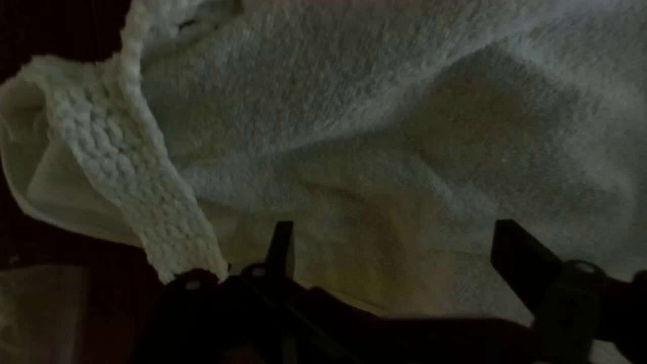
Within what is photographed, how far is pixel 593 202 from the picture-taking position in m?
0.20

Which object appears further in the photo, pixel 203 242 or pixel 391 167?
pixel 391 167

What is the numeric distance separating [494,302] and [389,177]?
10.0 centimetres

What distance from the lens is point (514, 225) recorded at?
0.15 metres

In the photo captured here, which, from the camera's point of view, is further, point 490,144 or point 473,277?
point 473,277

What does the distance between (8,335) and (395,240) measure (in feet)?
0.94

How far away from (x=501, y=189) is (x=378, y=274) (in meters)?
0.09

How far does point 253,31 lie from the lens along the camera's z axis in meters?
0.15

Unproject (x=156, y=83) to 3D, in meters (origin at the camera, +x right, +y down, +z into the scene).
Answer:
(-0.077, -0.046, 0.167)

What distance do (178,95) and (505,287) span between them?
20.9 cm

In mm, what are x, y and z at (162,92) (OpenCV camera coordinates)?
(-75, -42, 170)

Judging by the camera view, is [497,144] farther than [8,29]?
No

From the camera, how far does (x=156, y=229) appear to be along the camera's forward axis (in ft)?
0.59

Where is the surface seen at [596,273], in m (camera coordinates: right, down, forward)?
(0.082, 0.027, 0.113)

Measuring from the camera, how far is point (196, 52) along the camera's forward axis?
0.521 feet

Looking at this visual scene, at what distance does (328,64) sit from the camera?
0.16 meters

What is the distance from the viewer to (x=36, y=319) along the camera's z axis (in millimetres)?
280

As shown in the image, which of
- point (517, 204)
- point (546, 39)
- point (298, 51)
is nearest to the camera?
point (298, 51)

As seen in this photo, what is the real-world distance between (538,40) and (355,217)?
5.20 inches

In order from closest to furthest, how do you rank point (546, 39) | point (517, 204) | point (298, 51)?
1. point (298, 51)
2. point (546, 39)
3. point (517, 204)

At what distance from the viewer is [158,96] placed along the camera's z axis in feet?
0.56

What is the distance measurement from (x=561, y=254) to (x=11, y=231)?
36.9 cm

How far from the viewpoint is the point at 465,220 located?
0.21 metres
